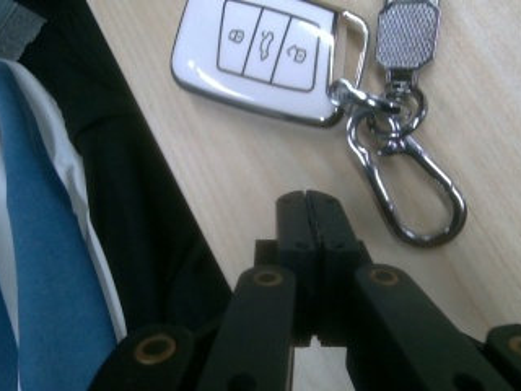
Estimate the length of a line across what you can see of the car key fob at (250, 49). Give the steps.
True size ≈ 6.3 cm
Endpoints: (178, 33), (361, 74)
Size in pixels = √((361 - 178)² + (74 - 33)²) = 188 px
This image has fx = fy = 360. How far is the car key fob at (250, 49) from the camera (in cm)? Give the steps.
Distance = focal length · true size / size in pixels = 360 · 6.3 / 188 = 12.1 cm
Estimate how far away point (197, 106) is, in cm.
13.6
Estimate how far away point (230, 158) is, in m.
0.134
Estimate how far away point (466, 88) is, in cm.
10.6
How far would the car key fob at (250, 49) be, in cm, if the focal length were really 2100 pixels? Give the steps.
Distance = focal length · true size / size in pixels = 2100 · 6.3 / 188 = 70.4 cm
